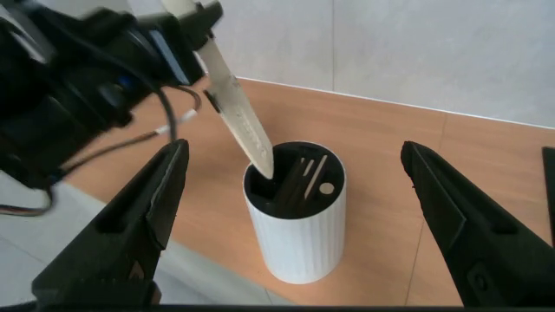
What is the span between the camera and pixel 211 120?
940mm

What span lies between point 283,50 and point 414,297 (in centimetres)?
71.1

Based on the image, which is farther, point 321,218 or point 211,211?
point 211,211

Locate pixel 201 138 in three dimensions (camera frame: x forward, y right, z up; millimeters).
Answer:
(880, -231, 55)

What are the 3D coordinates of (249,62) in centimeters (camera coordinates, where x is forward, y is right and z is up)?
(95.0, -8.9, 31.3)

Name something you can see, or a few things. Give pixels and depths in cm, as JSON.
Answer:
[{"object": "holder", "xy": [295, 234], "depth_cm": 39.4}]

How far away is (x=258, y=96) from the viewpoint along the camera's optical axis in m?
0.985

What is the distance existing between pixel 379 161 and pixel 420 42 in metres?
0.299

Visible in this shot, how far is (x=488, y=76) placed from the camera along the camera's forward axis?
646 millimetres

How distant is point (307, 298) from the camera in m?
0.488

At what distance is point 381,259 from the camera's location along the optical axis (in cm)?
51.9

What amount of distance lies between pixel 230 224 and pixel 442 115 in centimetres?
62.7

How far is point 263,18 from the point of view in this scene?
81.3 cm

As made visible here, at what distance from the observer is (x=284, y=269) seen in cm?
47.5

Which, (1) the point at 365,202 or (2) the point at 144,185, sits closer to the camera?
(2) the point at 144,185

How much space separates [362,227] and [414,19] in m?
0.482

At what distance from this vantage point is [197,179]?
29.40 inches

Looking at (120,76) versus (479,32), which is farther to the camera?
(479,32)
